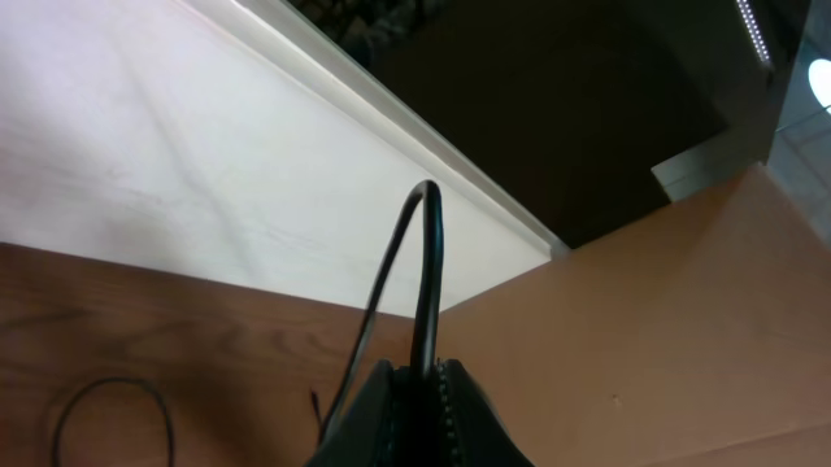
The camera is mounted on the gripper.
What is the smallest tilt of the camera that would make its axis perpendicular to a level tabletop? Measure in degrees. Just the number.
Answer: 66
